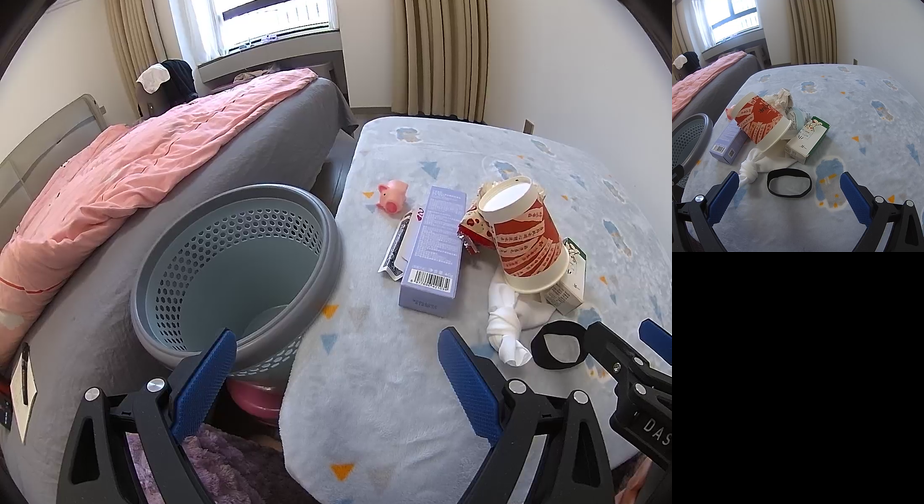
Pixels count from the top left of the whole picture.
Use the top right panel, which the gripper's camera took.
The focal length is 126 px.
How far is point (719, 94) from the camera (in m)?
0.597
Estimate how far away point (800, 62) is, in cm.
166.2
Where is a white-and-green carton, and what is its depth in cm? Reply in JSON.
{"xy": [807, 139], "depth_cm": 19.5}
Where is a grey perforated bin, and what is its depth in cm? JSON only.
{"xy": [684, 143], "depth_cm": 37.2}
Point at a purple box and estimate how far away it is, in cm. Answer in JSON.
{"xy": [728, 142], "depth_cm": 21.5}
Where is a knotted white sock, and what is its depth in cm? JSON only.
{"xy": [757, 164], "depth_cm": 19.3}
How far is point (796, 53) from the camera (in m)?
1.577
